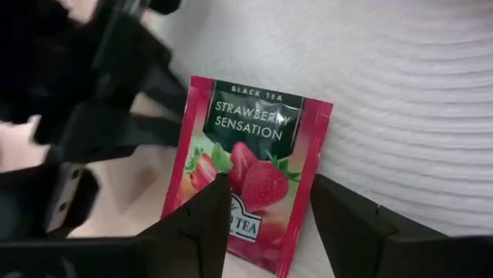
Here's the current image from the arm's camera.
1. by how far is the red tea sachet seen at (254, 128) above or below the gripper axis in the wrist cam image
[millimetres]
22 up
